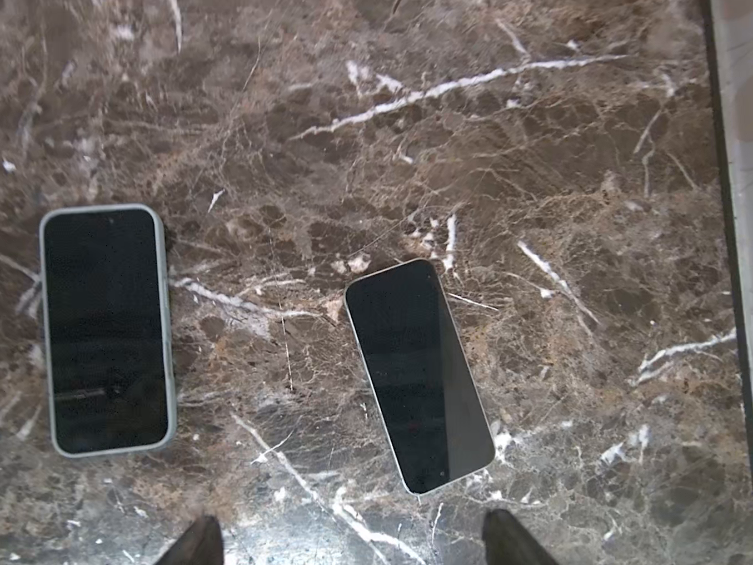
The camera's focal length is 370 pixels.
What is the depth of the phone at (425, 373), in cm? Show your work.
True size ≈ 6.9 cm
Edges: (373, 391), (466, 360)
Size in pixels = √((466 - 373)² + (391 - 360)²) = 98 px
Depth = focal length × true size / size in pixels = 370 × 6.9 / 98 = 26.1 cm
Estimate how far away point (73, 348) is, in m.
0.242
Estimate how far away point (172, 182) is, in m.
0.263
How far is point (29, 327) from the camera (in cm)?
24.9
